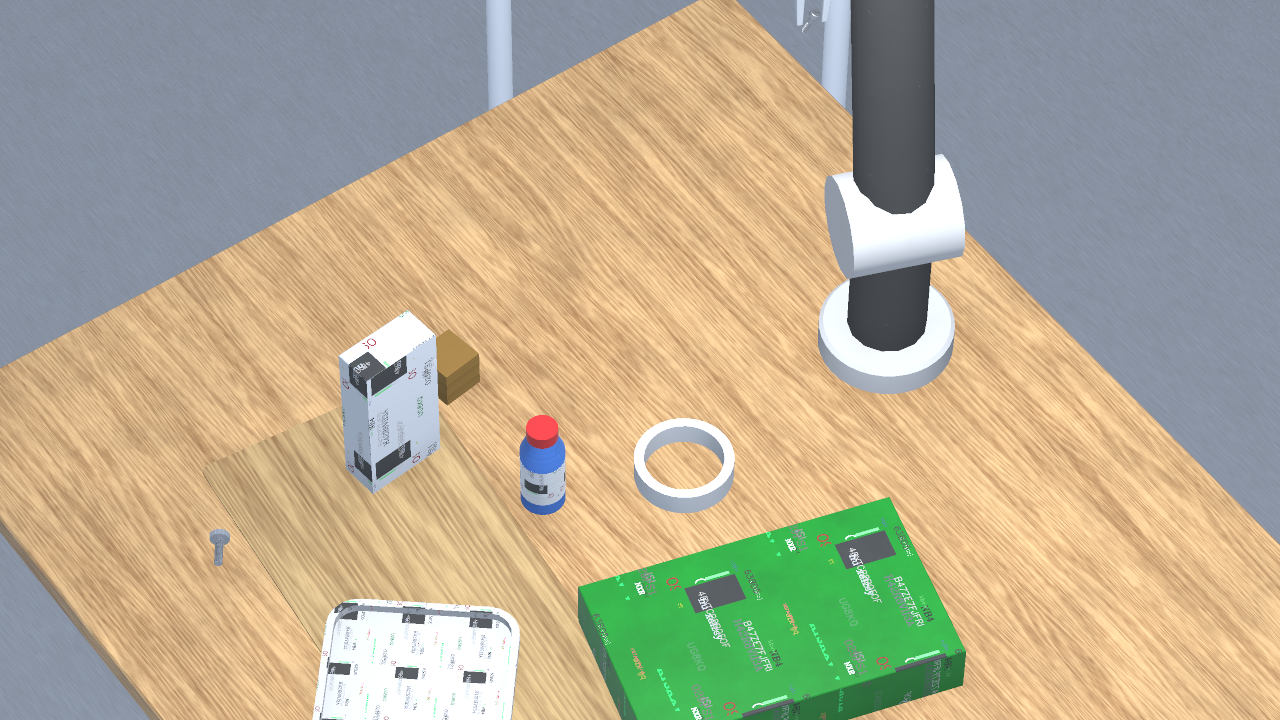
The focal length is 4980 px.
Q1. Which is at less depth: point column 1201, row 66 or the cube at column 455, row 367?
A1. Looks like the cube at column 455, row 367.

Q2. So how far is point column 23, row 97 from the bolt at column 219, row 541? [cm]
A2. Estimated: 136cm.

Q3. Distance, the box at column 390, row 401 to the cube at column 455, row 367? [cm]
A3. Approximately 14cm.

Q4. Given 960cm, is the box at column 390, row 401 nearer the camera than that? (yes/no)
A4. Yes

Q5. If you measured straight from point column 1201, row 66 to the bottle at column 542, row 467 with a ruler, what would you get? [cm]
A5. They're about 156cm apart.

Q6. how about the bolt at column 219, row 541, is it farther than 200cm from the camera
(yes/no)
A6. Yes

